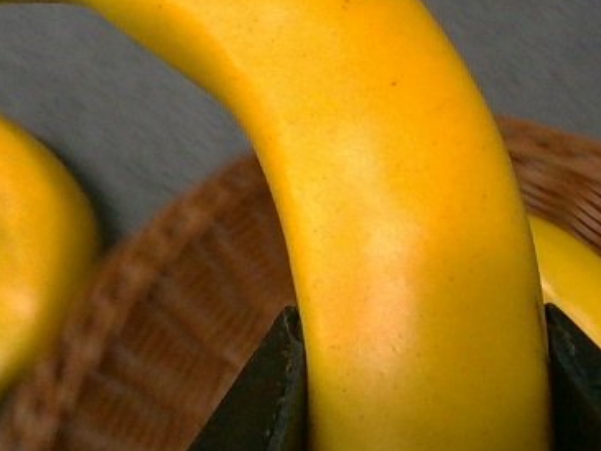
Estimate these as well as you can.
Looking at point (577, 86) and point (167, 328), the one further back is point (577, 86).
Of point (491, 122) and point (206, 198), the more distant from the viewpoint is point (206, 198).
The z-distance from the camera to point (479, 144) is 3 inches.
